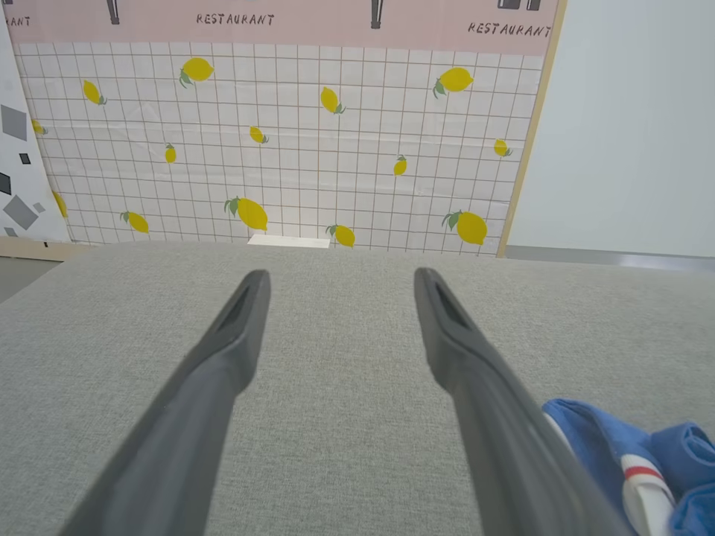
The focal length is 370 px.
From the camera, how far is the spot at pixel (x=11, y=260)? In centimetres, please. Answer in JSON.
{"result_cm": 108.8}
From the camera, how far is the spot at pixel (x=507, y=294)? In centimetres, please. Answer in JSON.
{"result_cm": 39.5}
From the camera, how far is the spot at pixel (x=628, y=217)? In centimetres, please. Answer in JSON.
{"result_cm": 115.6}
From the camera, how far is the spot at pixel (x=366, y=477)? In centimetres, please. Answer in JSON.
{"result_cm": 21.3}
